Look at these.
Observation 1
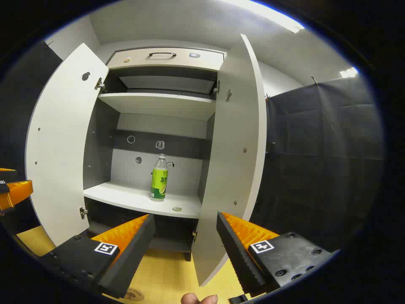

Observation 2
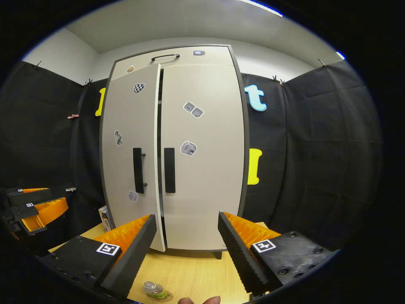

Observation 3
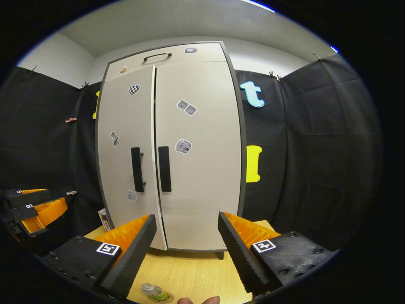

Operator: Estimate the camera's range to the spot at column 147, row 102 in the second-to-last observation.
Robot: around 0.337 meters
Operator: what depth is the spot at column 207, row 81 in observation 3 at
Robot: around 0.371 meters
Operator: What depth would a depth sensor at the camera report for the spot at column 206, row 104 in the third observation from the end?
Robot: around 0.480 meters
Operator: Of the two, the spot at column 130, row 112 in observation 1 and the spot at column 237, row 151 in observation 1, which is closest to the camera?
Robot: the spot at column 237, row 151 in observation 1
